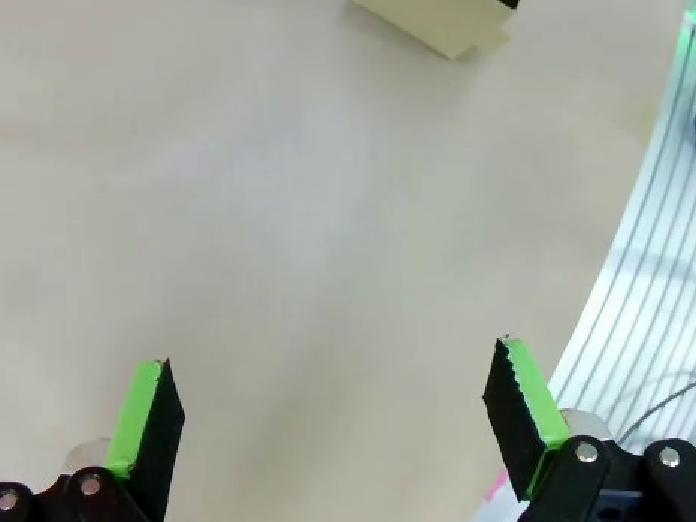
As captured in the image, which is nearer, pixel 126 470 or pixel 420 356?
pixel 126 470

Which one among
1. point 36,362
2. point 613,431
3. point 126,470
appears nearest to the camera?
point 126,470

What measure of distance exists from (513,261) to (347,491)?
0.661 feet

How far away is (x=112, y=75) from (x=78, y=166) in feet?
0.21

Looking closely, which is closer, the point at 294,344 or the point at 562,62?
the point at 294,344

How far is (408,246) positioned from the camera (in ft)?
1.19

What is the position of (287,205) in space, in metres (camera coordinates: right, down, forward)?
(-0.038, -0.035, 0.340)

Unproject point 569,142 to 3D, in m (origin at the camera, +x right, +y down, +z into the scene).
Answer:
(0.175, -0.090, 0.395)

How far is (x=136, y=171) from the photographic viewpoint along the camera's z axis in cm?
31.6

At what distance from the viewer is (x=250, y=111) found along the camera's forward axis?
33.2cm

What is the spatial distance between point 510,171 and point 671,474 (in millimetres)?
317

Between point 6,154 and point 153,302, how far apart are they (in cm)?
13.7

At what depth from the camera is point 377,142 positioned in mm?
354

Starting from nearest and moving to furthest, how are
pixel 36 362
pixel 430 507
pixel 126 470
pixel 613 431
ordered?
pixel 126 470 < pixel 36 362 < pixel 430 507 < pixel 613 431

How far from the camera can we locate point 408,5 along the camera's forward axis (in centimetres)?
31.7

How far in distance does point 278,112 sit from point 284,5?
77 mm

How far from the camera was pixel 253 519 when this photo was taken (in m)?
0.34

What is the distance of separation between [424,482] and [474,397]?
0.07m

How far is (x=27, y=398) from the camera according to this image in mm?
301

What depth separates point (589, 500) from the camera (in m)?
0.08

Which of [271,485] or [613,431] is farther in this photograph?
[613,431]

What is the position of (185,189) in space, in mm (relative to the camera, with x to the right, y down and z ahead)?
(-100, -44, 324)

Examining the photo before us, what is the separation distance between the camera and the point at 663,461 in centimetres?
9.1
